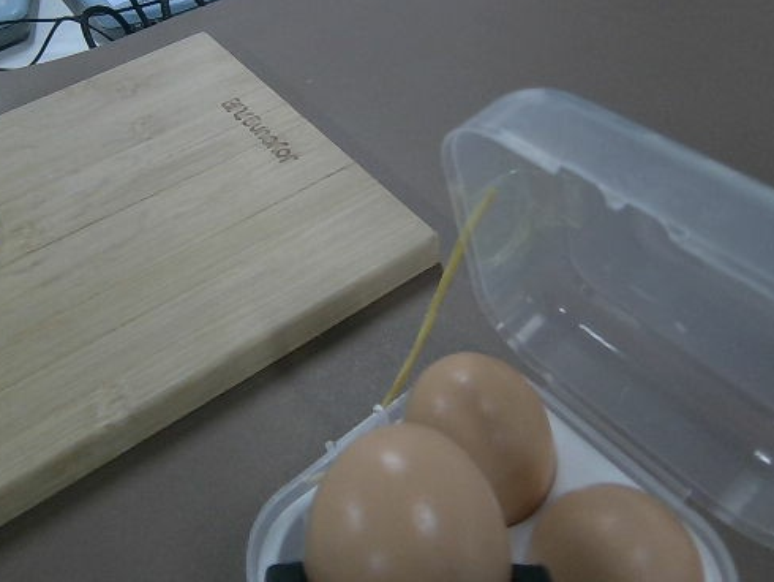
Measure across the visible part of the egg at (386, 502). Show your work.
True size ≈ 3.8 cm
Edges: (311, 502), (496, 502)
Apparent size = 496 - 311 = 185 px
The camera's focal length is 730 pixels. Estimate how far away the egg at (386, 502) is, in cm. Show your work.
Distance = focal length · true size / apparent size = 730 · 3.8 / 185 = 15.0 cm
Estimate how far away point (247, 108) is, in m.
0.388
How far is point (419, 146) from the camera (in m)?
0.374
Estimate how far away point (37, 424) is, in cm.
25.7
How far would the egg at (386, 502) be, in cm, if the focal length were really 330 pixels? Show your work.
Distance = focal length · true size / apparent size = 330 · 3.8 / 185 = 6.8 cm
